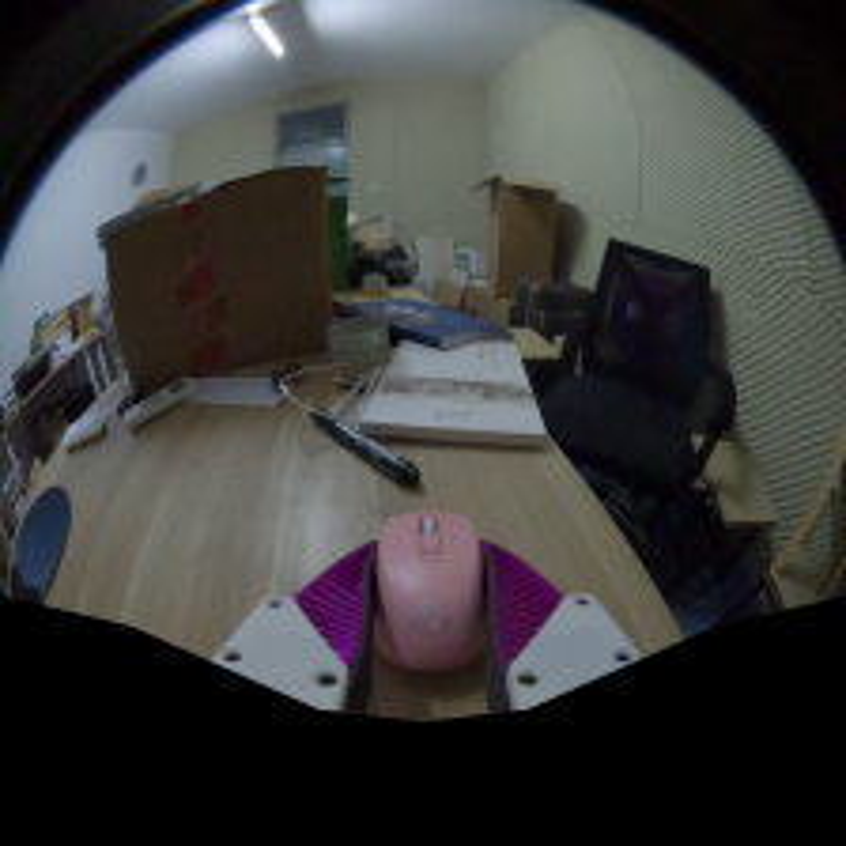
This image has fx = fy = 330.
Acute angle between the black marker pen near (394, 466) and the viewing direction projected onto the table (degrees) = 48
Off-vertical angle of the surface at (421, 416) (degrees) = 88
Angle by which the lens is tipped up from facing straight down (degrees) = 57
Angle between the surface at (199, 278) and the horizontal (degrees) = 90
